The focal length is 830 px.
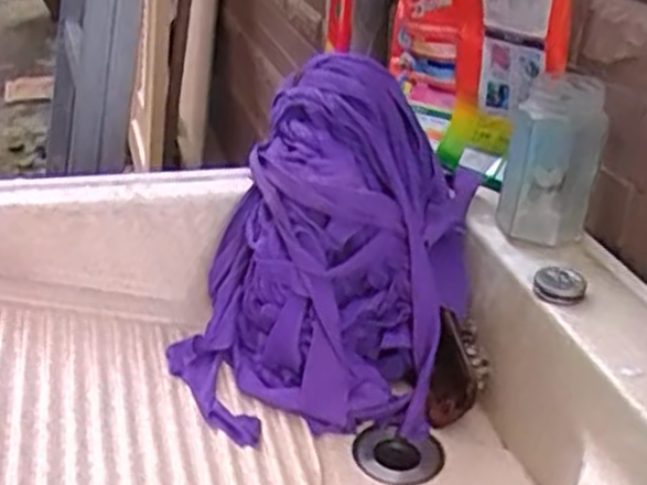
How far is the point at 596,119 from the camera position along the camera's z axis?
23.30 inches

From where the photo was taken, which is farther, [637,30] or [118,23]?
[118,23]

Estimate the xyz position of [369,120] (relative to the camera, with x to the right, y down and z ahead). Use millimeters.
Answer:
(34, -89, 607)

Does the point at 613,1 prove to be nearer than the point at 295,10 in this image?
Yes

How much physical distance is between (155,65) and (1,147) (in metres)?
0.908

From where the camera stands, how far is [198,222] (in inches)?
26.62

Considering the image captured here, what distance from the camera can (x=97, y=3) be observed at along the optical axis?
1156 millimetres

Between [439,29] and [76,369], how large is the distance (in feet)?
1.307

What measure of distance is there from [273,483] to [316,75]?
0.300 m

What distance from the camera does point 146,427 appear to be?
54.9cm

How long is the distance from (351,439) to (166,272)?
0.686 ft

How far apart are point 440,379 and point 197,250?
0.731 ft

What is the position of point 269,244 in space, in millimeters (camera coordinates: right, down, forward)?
(-39, 1, 606)

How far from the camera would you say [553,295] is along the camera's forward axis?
552mm

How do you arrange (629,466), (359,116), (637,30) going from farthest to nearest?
(359,116) > (637,30) > (629,466)

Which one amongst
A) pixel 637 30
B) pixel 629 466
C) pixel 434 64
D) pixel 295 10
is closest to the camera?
pixel 629 466

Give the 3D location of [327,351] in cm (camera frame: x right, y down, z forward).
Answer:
(0.3, 7.8, 59.9)

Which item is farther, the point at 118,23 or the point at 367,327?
the point at 118,23

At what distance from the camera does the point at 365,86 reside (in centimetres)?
62.7

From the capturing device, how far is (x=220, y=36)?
2.204 meters

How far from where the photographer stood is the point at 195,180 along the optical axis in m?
0.683

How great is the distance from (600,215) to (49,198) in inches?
16.67

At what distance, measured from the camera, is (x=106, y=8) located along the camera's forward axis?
1136mm
